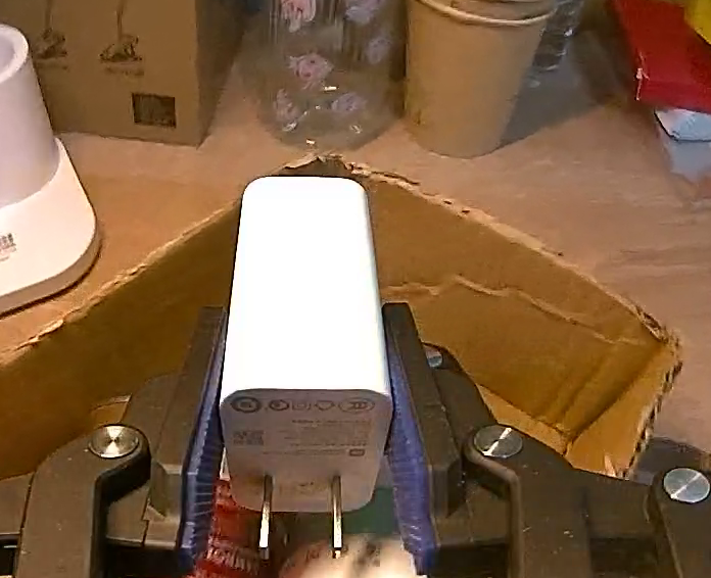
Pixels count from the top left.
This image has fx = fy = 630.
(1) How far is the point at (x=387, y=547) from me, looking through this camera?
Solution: 128 millimetres
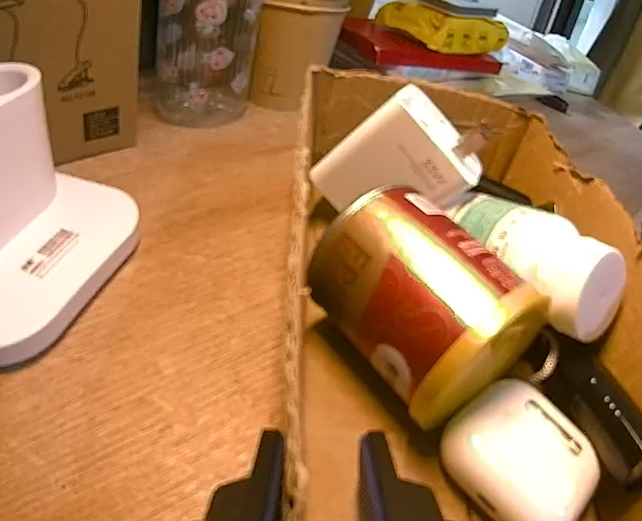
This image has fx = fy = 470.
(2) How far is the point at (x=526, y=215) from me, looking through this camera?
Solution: 160 millimetres
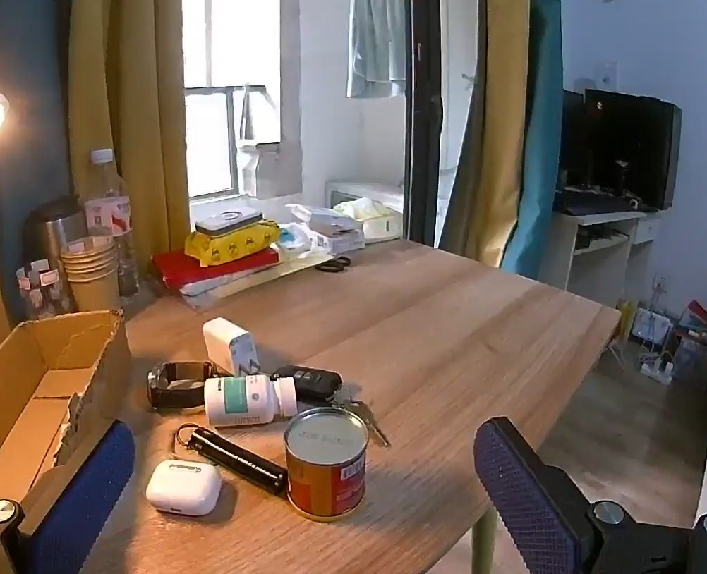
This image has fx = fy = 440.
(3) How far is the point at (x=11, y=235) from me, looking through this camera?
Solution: 448 millimetres
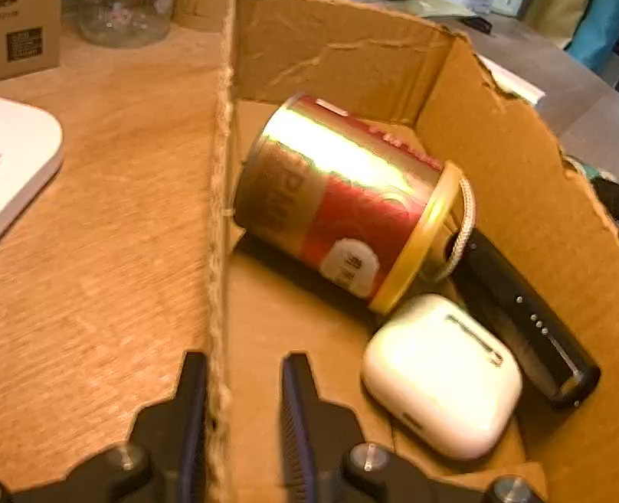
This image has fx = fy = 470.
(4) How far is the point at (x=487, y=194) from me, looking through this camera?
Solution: 199 millimetres
